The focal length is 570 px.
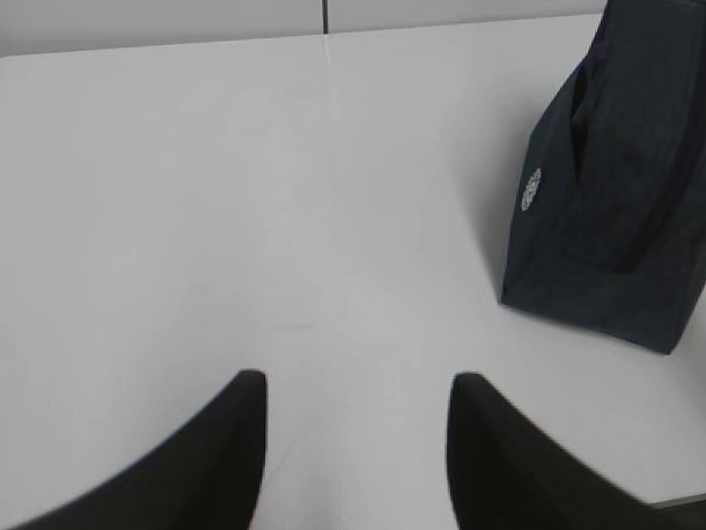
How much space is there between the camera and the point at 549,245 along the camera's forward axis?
0.345m

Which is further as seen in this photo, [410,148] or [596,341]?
[410,148]

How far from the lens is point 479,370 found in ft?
1.264

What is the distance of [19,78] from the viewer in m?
0.618

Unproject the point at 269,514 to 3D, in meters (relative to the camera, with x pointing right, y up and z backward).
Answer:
(-0.047, -0.140, -0.326)

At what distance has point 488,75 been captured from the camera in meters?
0.624

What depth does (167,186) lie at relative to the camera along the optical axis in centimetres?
50.4

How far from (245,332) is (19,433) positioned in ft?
0.491

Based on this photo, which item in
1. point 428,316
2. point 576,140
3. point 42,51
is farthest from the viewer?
point 42,51

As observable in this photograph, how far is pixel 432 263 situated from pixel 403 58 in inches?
12.24

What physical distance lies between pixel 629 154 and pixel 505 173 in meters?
0.231

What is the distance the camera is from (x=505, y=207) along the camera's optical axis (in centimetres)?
48.8

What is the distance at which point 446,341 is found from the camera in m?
0.400

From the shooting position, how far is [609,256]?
13.00 inches

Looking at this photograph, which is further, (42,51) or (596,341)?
(42,51)

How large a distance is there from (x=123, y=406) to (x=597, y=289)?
31.0 centimetres

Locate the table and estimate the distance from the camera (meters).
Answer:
(208, 197), 0.495 meters

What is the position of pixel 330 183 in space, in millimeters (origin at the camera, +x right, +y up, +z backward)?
(-20, 73, -509)
